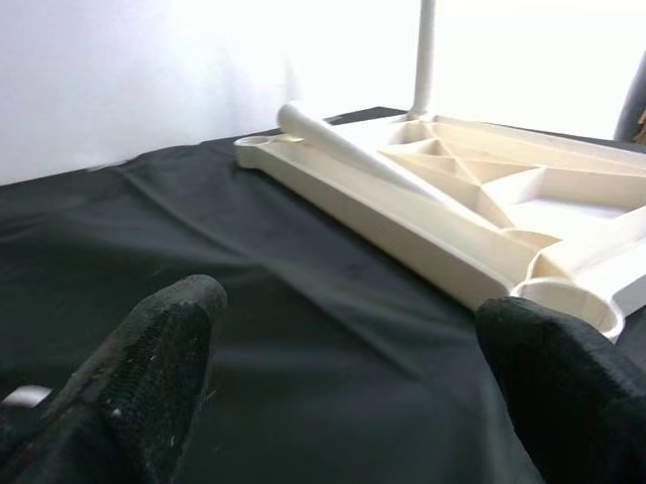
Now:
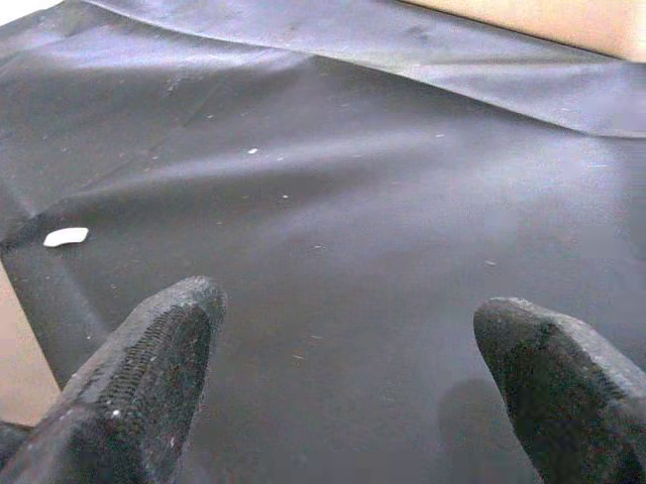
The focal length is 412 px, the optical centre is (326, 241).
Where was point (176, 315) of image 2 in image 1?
on the gripper
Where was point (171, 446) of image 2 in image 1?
on the gripper
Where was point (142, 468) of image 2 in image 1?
on the gripper
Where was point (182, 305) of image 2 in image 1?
on the gripper
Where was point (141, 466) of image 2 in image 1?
on the gripper
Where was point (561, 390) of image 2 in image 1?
on the gripper
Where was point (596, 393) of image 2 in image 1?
on the gripper
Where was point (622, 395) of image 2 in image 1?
on the gripper
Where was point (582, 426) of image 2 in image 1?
on the gripper
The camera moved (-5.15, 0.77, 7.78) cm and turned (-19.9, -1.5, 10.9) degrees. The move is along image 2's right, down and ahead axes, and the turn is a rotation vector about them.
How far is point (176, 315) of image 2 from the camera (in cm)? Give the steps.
Match in image 1: it moves with the camera, so can't triangulate
Depth ≈ 7.8 cm
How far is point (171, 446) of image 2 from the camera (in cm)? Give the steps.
Match in image 1: it moves with the camera, so can't triangulate
Depth ≈ 7.2 cm
